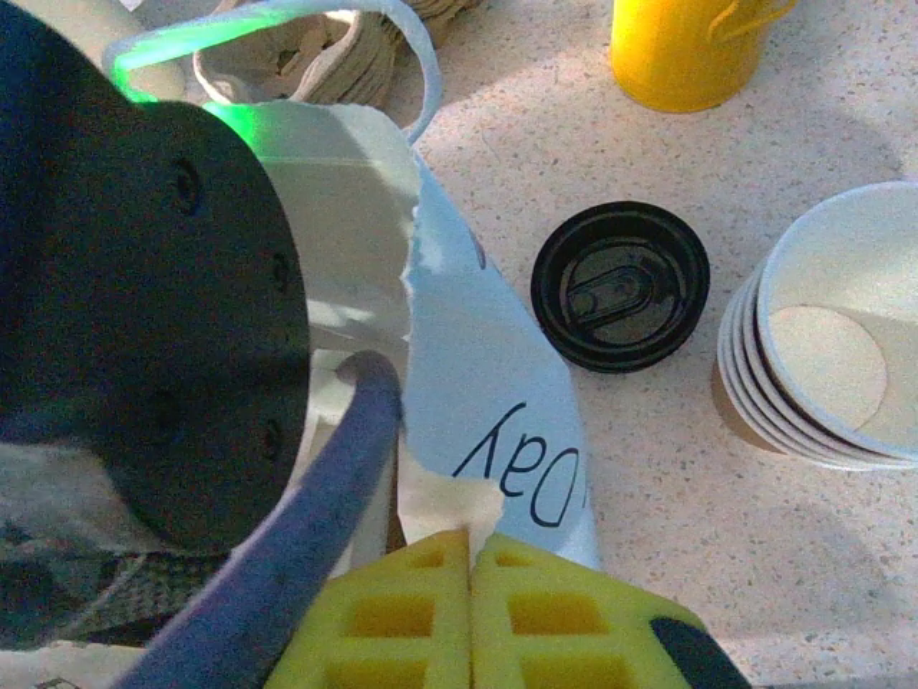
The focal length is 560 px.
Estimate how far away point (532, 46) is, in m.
0.39
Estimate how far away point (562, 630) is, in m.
0.07
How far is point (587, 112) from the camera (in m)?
0.37
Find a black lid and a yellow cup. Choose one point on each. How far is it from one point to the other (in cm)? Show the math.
Black lid: pixel (623, 272), depth ≈ 30.8 cm
Yellow cup: pixel (683, 53), depth ≈ 30.5 cm
Gap in the image plane ≈ 12.4 cm
Depth gap = 30.8 − 30.5 = 0.3 cm
Distance = √(gap in the image plane² + depth gap²) = √(12.4² + 0.3²) = 12.4 cm
